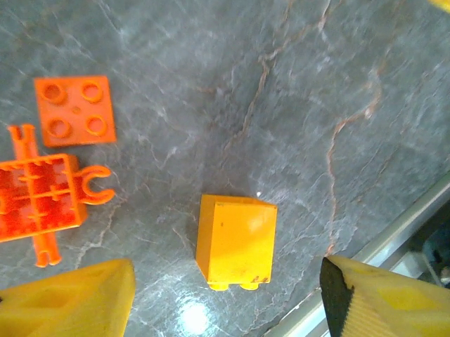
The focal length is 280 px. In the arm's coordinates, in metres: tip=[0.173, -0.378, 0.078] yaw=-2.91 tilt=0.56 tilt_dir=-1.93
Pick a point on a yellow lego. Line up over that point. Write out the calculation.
Yellow lego: pixel (236, 226)
Where the gripper would land: (194, 239)
Error right in the image ≈ 0.016 m
Error up in the image ≈ 0.008 m
Image right, in the arm's axes = (cos(yaw), sin(yaw)) = (cos(-2.91), sin(-2.91)) = (-0.973, -0.230)
Image up, in the arm's axes = (-sin(yaw), cos(yaw)) = (0.230, -0.973)
Move = error right · image right + error up · image up = 0.016 · (-0.973, -0.230) + 0.008 · (0.230, -0.973) = (-0.014, -0.011) m
Target = tip + move = (0.173, -0.378) + (-0.014, -0.011) = (0.159, -0.389) m
Length of the move = √((-0.014)² + (-0.011)²) = 0.018 m
Lined up to begin with (within 0.02 m)? 0.018 < 0.02, so yes
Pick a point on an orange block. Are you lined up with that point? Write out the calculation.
Orange block: pixel (74, 104)
Where the gripper would land: (194, 239)
Error right in the image ≈ -0.056 m
Error up in the image ≈ 0.067 m
Image right, in the arm's axes = (cos(yaw), sin(yaw)) = (cos(-2.91), sin(-2.91)) = (-0.973, -0.230)
Image up, in the arm's axes = (-sin(yaw), cos(yaw)) = (0.230, -0.973)
Move = error right · image right + error up · image up = -0.056 · (-0.973, -0.230) + 0.067 · (0.230, -0.973) = (0.070, -0.052) m
Target = tip + move = (0.173, -0.378) + (0.070, -0.052) = (0.243, -0.430) m
Length of the move = √(0.070² + (-0.052)²) = 0.087 m
Lined up (within 0.02 m)? 0.087 ≥ 0.02, so no
